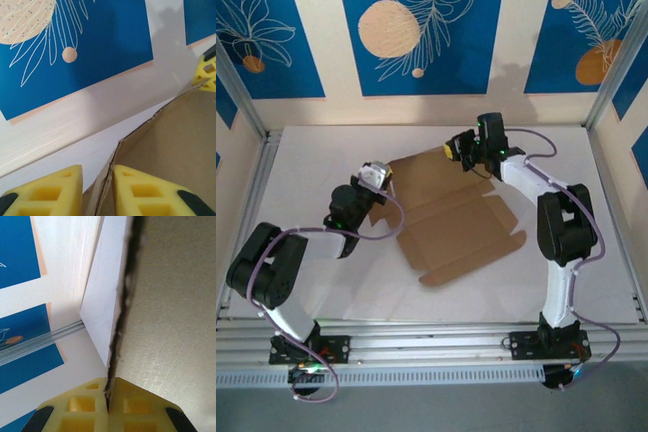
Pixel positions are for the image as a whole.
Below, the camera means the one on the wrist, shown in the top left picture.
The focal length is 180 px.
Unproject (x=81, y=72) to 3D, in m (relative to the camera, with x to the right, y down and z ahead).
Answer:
(-0.065, -0.086, 0.429)

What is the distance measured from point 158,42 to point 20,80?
1.231 ft

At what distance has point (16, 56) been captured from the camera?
1.162 feet

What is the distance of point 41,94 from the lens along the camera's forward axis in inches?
15.80

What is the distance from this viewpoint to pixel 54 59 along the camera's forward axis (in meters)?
0.39

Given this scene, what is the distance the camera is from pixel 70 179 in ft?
0.24

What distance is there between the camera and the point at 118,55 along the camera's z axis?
0.46 m

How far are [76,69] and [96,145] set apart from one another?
0.19 meters

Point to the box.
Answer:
(175,144)

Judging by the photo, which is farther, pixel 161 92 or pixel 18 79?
pixel 161 92

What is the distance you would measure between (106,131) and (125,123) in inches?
2.15

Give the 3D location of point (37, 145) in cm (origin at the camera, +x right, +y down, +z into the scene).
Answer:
(-17.9, 9.5, 43.3)

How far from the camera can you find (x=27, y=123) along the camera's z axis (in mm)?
406

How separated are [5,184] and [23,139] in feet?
0.35

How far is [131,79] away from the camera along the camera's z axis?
0.50m

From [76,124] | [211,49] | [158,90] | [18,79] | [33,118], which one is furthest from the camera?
[158,90]

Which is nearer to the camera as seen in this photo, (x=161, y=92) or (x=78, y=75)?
(x=78, y=75)

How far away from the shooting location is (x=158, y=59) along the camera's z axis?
521 millimetres
